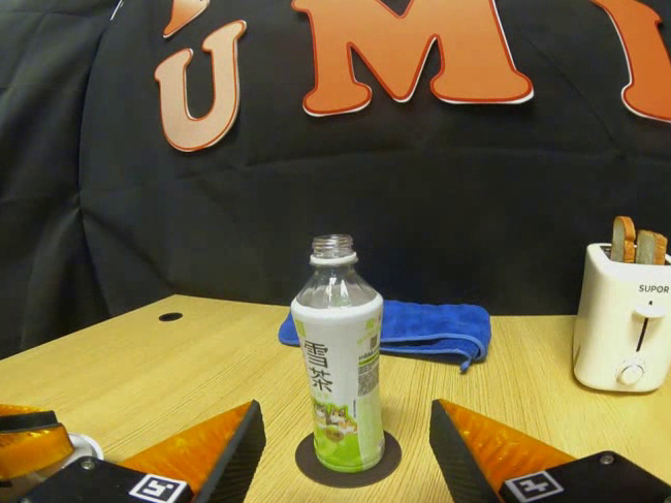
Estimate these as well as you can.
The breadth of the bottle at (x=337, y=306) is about 1.8 inches.
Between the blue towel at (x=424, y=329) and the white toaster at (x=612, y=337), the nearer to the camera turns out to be the white toaster.
